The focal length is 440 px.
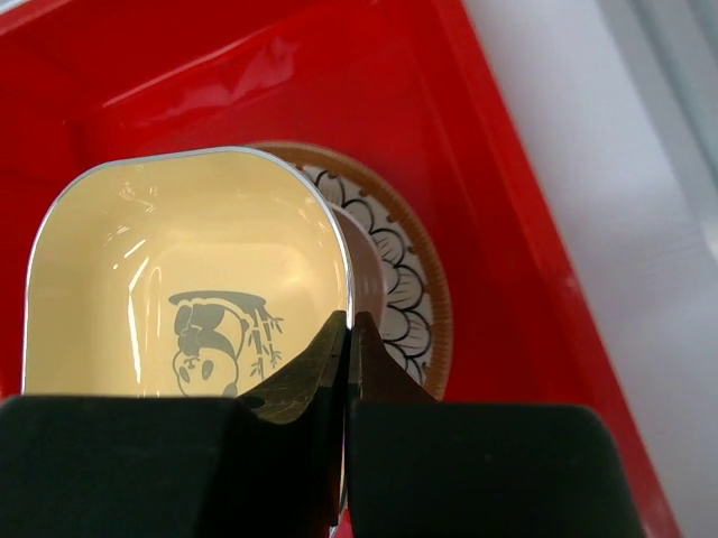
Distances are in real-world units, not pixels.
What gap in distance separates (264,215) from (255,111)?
0.15m

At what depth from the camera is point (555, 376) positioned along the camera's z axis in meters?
0.23

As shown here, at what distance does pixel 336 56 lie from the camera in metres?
0.29

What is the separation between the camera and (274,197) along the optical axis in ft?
0.55

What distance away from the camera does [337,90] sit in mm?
283

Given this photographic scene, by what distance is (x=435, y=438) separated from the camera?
0.103 ft

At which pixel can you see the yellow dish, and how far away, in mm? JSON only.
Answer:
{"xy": [181, 270], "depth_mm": 186}

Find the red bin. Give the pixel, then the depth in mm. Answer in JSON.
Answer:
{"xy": [226, 67], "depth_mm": 300}

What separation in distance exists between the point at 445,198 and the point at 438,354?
9.5 centimetres

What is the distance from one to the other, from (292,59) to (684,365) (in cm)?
29.8

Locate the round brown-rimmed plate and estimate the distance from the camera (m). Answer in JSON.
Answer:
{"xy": [398, 281], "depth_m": 0.239}

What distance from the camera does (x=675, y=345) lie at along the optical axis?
236 mm

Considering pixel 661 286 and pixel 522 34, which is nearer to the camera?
pixel 661 286

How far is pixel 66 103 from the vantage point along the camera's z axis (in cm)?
30.1

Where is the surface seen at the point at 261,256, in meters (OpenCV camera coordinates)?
(-0.043, -0.004, 0.177)

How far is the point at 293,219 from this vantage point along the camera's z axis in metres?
0.17

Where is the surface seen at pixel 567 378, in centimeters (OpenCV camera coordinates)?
(8.4, 4.8, 18.5)

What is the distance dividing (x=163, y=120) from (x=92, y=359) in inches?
7.32

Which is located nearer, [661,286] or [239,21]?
[661,286]

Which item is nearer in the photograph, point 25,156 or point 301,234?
point 301,234
